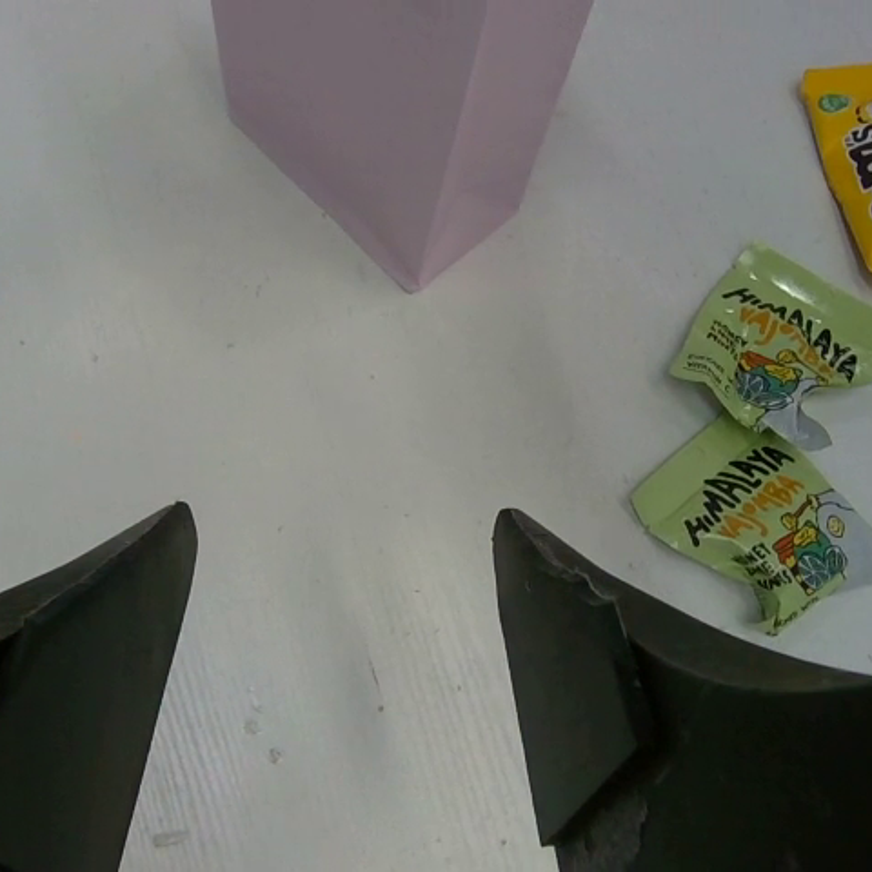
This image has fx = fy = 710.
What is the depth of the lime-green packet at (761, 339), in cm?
33.7
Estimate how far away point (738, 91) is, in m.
0.42
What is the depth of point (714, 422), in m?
0.35
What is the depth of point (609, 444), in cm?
34.6
